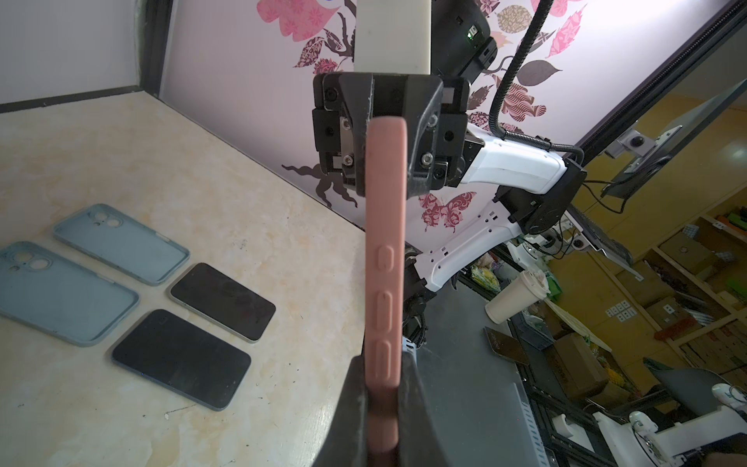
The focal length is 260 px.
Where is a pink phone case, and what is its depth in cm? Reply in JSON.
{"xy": [387, 129], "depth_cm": 6.5}
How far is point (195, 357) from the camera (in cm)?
35.0
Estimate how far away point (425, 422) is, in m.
0.064
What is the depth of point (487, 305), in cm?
91.0
